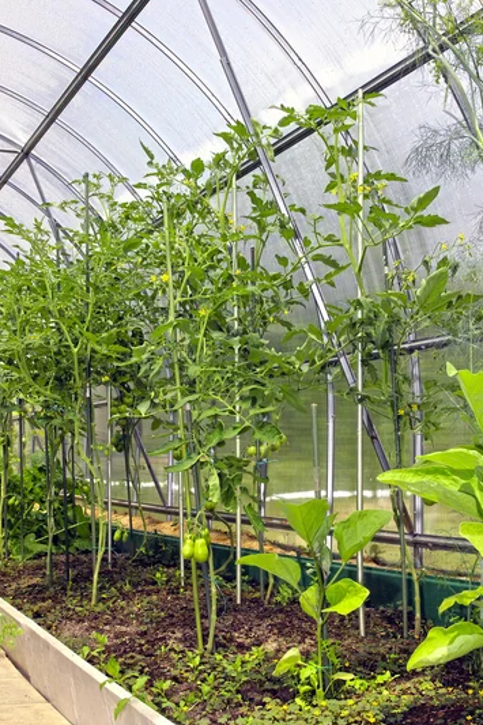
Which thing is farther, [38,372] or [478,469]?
[38,372]

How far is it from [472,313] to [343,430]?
193cm

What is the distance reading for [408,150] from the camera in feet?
14.7

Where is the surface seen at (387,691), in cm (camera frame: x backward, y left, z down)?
(-283, -45, 103)

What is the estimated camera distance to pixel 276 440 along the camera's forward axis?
3249 mm

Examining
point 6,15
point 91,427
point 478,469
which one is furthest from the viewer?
point 6,15

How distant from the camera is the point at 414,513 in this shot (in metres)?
4.45

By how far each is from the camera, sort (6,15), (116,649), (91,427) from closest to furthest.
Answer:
1. (116,649)
2. (91,427)
3. (6,15)

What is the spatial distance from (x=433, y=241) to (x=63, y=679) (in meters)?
2.73

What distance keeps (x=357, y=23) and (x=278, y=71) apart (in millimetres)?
779

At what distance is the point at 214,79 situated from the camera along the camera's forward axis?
581 cm

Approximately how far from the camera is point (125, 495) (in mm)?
8951

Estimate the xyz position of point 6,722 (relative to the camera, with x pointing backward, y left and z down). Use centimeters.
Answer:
(-346, 89, 137)

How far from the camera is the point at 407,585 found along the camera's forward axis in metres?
3.64

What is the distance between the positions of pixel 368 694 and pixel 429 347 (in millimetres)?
2217

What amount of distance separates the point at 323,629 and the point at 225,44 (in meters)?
3.67

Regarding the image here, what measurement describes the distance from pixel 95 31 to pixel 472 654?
4.79 m

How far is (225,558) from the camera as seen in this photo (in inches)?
196

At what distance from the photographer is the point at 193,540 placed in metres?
3.26

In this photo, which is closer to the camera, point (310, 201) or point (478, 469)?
point (478, 469)

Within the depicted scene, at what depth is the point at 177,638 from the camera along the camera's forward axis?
3.64 meters

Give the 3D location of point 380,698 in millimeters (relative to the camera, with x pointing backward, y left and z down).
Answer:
(-2746, -420, 1017)

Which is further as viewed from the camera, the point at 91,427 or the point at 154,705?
the point at 91,427
